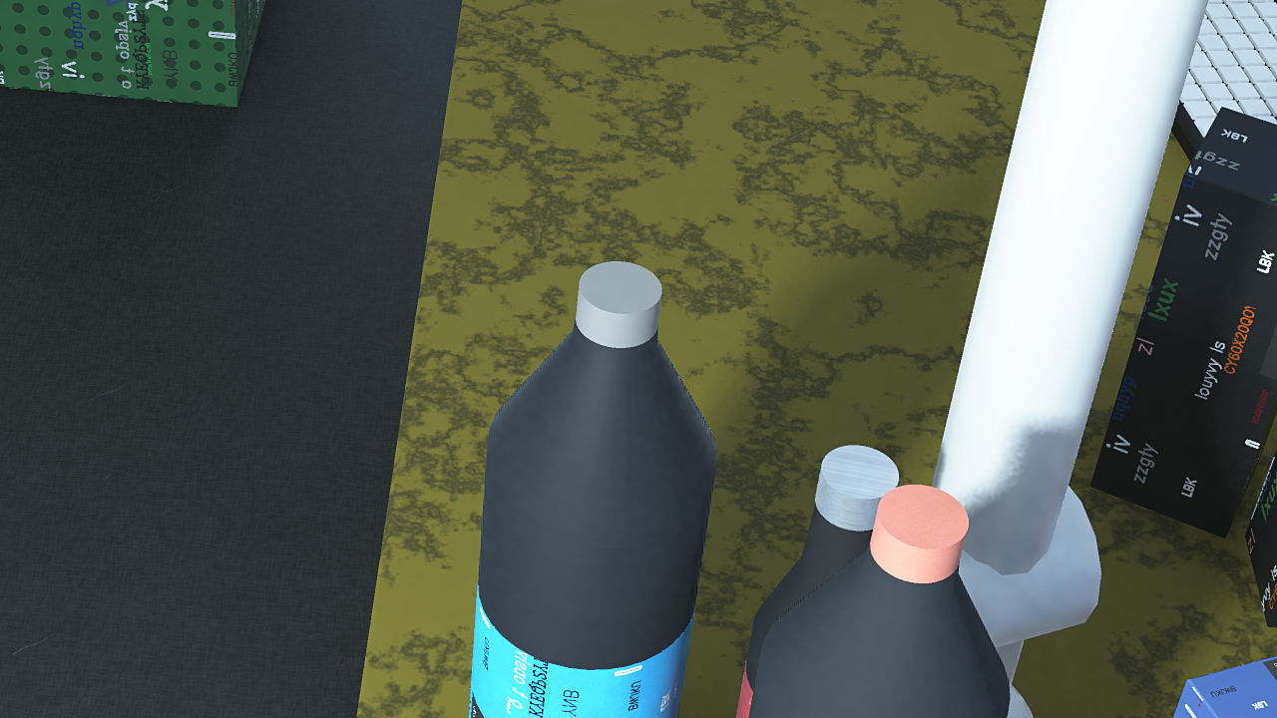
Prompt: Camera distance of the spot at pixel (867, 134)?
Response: 1.47 m

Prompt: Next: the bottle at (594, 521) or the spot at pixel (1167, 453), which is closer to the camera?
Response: The bottle at (594, 521)

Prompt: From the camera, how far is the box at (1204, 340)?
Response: 1.15 m

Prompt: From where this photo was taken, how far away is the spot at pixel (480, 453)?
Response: 1.22 m

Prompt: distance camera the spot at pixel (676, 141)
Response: 1.45 m

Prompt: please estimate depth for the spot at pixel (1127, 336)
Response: 1.34 m

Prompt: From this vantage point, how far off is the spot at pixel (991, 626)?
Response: 0.97 m

